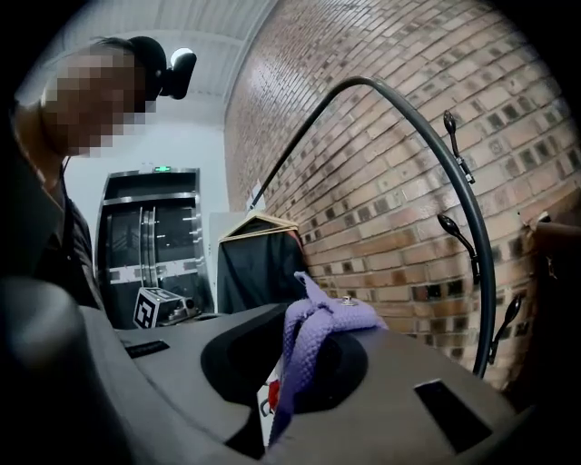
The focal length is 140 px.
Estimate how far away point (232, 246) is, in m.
0.722
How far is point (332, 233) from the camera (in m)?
0.602
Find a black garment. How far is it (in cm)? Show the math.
Location: (254, 266)
Edge pixels: (218, 279), (305, 264)
Size in pixels = sqrt((305 - 218)**2 + (279 - 264)**2) = 88 px
Actual size ~ 46.1 cm
Depth = focal length * actual size / size in pixels = 140 * 46.1 / 88 = 73.3 cm
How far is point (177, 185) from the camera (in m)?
2.168
